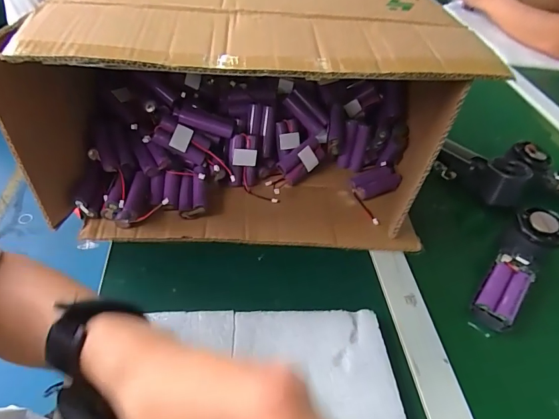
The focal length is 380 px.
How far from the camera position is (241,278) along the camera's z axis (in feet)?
1.333

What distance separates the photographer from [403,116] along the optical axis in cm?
52.7

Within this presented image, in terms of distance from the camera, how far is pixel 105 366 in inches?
7.63

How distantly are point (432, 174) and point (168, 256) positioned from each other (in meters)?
0.404

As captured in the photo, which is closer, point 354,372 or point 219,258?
point 354,372

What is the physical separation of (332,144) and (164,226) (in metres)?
0.242

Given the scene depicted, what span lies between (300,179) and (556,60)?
822 mm

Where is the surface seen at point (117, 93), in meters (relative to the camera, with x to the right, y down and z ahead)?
(-0.202, -0.144, 0.465)

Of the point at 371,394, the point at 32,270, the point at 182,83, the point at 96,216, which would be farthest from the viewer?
the point at 182,83

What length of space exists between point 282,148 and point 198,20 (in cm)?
19.8

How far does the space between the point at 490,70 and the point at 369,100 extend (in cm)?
23.7

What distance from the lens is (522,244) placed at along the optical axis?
46.1 centimetres

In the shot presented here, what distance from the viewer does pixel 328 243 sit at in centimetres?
45.5

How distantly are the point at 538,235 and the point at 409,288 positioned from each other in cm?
16.4

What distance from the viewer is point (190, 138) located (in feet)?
1.469

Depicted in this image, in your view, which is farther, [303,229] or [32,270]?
[303,229]

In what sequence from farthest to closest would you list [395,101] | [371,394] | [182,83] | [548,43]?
1. [548,43]
2. [395,101]
3. [182,83]
4. [371,394]

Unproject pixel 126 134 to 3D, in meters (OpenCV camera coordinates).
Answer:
(-0.185, -0.090, 0.451)

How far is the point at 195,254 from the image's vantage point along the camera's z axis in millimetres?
422

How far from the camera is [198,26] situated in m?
0.375

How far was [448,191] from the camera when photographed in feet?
1.980

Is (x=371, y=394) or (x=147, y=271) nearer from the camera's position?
(x=371, y=394)

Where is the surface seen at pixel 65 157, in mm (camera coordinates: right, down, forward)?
(-234, -56, 404)
